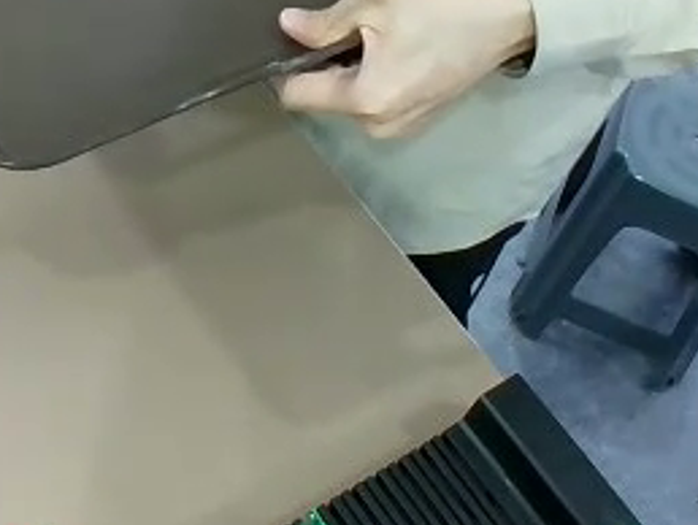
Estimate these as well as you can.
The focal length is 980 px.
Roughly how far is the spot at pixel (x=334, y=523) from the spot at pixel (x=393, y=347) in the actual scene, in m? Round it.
0.13 m
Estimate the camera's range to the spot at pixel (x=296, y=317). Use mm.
602 mm
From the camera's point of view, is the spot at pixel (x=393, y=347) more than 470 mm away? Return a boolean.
true
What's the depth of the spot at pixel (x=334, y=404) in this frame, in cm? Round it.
57 cm
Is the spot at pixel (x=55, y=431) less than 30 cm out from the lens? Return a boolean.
false
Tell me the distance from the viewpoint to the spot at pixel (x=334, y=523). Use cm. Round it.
51 cm
